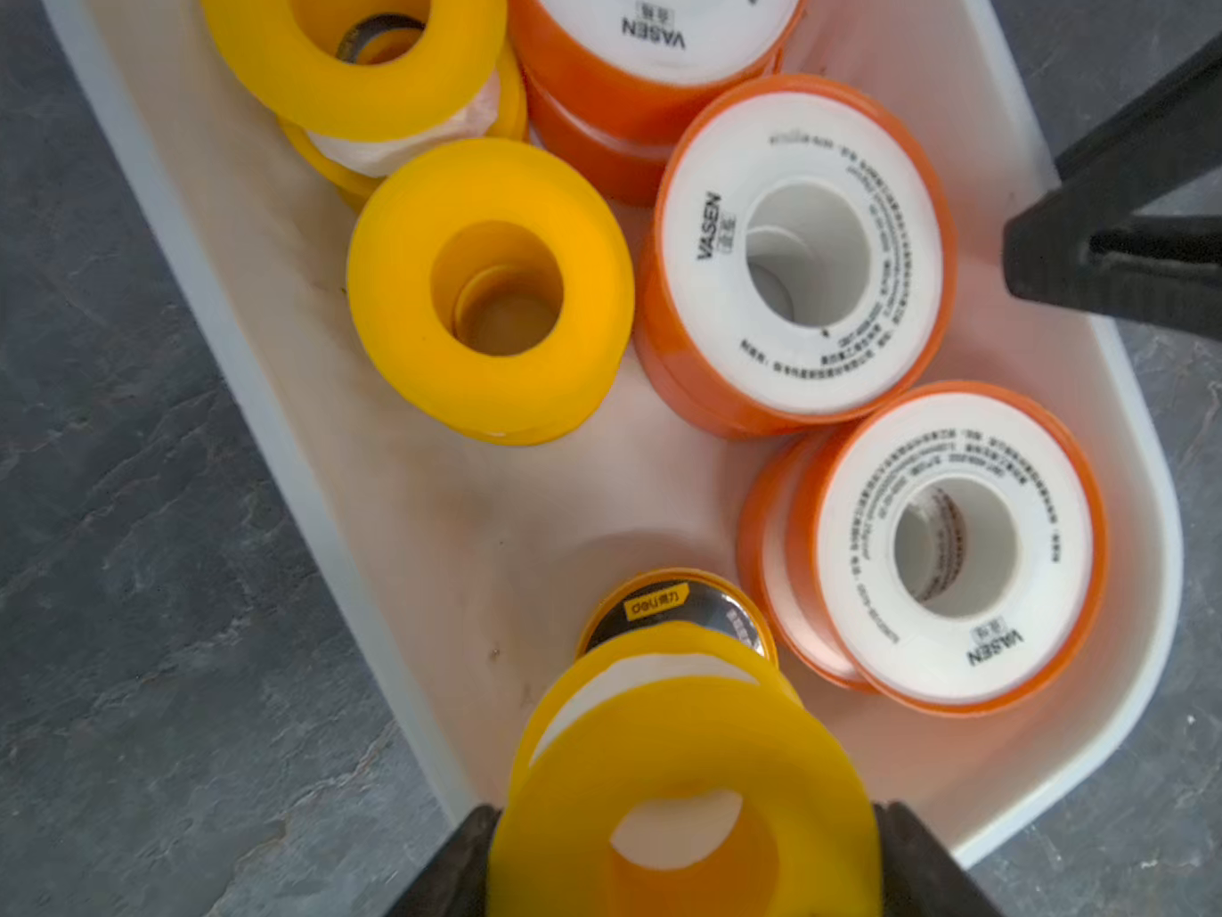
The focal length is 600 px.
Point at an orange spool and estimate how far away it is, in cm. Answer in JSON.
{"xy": [908, 233], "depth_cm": 13.9}
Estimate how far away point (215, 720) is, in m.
0.15
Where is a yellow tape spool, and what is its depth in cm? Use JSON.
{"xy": [486, 259], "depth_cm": 14.1}
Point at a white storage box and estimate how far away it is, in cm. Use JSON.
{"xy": [468, 542], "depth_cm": 15.9}
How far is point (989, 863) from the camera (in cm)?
19.8
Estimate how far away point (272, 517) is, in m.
0.16
